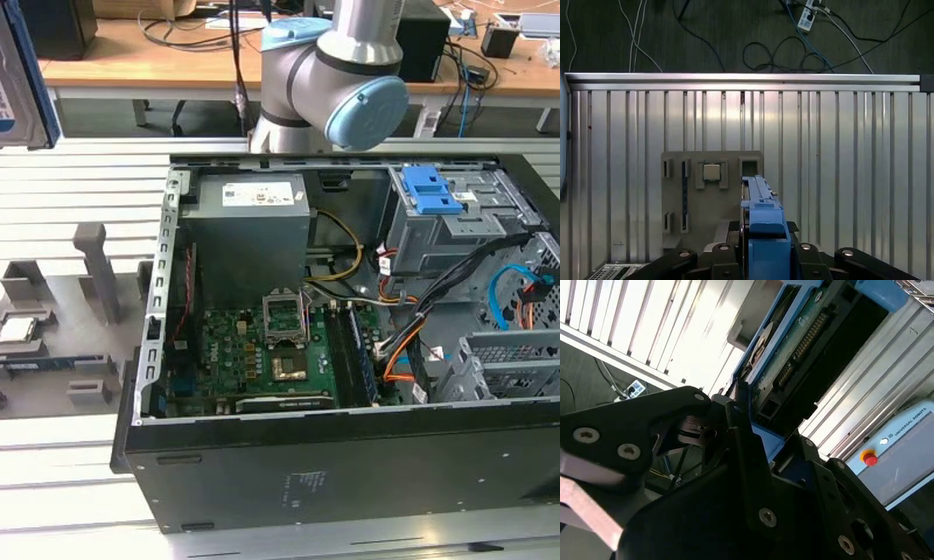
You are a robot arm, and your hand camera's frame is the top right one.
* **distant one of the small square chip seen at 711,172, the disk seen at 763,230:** small square chip
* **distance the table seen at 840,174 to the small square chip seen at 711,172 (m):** 0.271
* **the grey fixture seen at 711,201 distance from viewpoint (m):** 0.477
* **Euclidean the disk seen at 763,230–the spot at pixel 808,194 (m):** 0.398
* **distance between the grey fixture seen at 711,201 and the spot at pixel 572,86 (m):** 0.376
